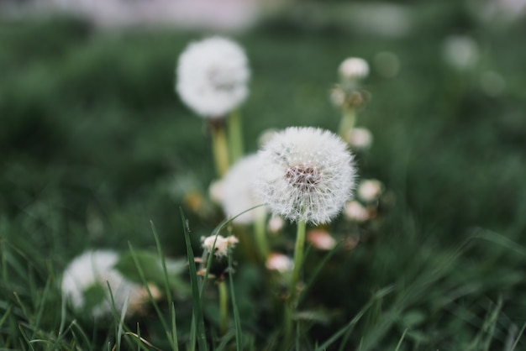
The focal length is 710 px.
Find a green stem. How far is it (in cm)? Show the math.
Pixel: (294, 280)
Edges: (286, 347), (302, 221)
Size in the image = sqrt((302 - 286)**2 + (347 - 221)**2) = 127 px
Actual size ~ 5.9 cm
Depth = focal length * actual size / size in the image = 710 * 5.9 / 127 = 33.0 cm
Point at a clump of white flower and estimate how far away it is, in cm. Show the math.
Pixel: (305, 175)
Edges: (259, 152), (350, 196)
Size in the image = sqrt((350 - 259)**2 + (196 - 152)**2) = 101 px
Actual size ~ 4.4 cm
Depth = focal length * actual size / size in the image = 710 * 4.4 / 101 = 30.9 cm
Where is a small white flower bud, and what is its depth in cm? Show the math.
Pixel: (219, 244)
Edges: (202, 244), (237, 243)
Size in the image = sqrt((237 - 202)**2 + (244 - 243)**2) = 35 px
Actual size ~ 1.6 cm
Depth = focal length * actual size / size in the image = 710 * 1.6 / 35 = 32.5 cm
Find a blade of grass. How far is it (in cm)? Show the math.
Pixel: (317, 273)
Edges: (297, 305), (339, 242)
Size in the image = sqrt((339 - 297)**2 + (305 - 242)**2) = 76 px
Actual size ~ 3.6 cm
Depth = focal length * actual size / size in the image = 710 * 3.6 / 76 = 33.6 cm
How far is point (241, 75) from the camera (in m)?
0.407
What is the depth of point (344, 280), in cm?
41.4
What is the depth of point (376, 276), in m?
0.410
